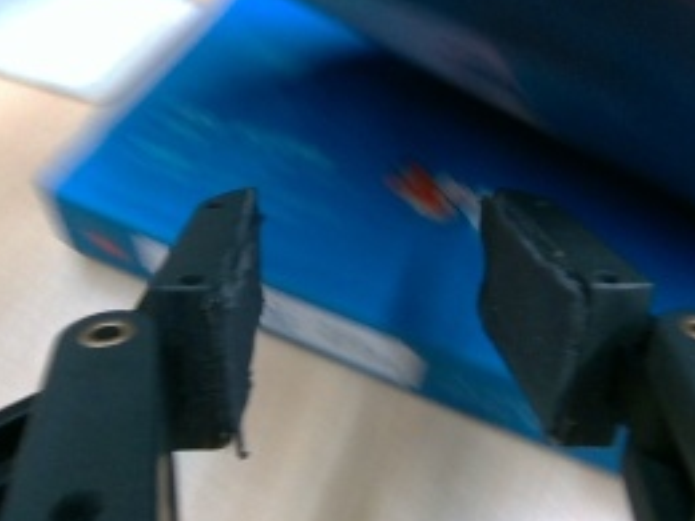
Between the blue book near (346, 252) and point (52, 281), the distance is 0.098m.
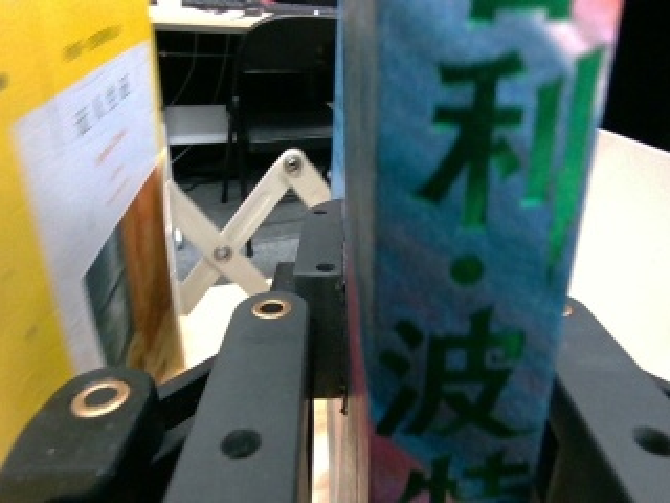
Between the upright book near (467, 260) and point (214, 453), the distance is 0.034m.
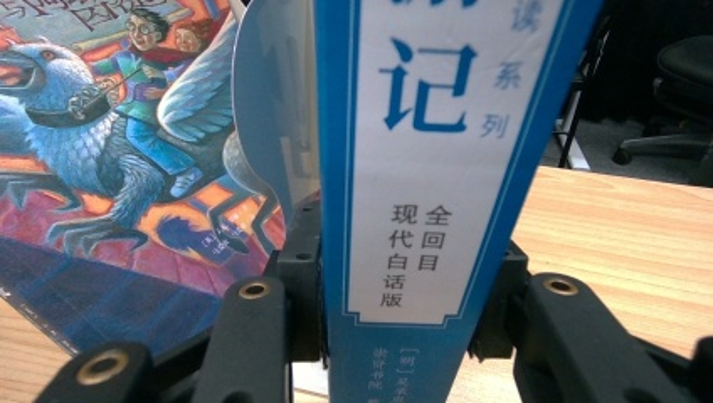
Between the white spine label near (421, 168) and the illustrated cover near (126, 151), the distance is 0.167m.
